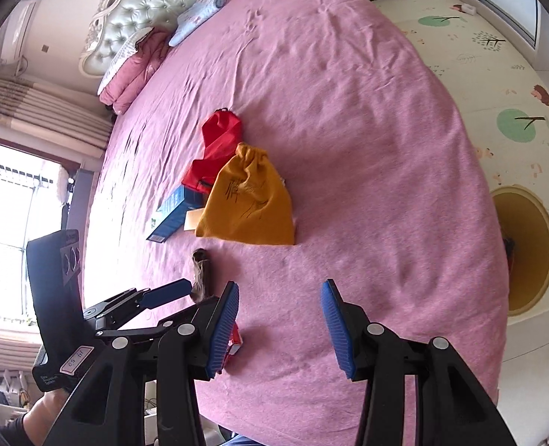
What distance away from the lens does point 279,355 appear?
0.267 m

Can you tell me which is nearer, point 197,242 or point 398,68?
point 398,68

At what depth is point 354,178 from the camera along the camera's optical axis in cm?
26.7

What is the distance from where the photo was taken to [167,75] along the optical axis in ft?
3.016

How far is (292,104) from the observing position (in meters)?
0.352

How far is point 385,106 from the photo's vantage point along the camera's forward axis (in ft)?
0.857

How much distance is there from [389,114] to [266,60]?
329 mm

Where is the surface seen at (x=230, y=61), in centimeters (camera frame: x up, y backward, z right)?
(45.2, -51.6, -12.4)

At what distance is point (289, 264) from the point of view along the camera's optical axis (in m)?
0.292

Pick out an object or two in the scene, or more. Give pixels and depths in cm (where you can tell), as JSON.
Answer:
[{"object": "sock", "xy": [202, 272], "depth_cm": 35.1}, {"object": "window", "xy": [9, 209]}, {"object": "yellow bin", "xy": [526, 250]}, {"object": "yellow bag", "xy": [247, 201], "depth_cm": 29.0}, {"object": "patterned play mat", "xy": [504, 71]}, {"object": "tufted headboard", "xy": [143, 0]}]

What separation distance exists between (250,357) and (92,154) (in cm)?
248.7

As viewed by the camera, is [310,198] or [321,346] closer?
[321,346]

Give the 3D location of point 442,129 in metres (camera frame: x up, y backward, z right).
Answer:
(0.119, -0.213, 0.209)

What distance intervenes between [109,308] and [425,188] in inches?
13.70

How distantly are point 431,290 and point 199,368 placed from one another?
0.750 feet

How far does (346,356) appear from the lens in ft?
0.241

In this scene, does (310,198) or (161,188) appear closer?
(310,198)

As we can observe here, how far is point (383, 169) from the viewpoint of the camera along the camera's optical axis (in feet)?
0.814
